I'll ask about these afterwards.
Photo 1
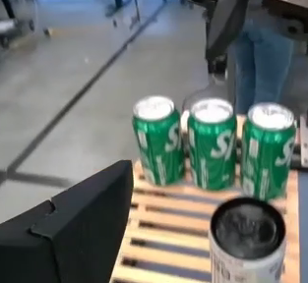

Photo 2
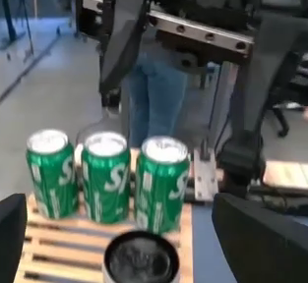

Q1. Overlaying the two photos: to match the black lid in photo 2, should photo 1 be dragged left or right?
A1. left

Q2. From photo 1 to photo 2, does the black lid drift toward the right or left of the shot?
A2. left

